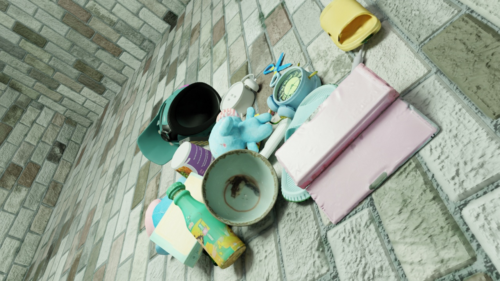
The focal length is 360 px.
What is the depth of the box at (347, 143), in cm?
61.2
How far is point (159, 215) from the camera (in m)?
0.967
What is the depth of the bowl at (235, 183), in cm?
77.0
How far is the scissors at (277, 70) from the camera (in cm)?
104.4
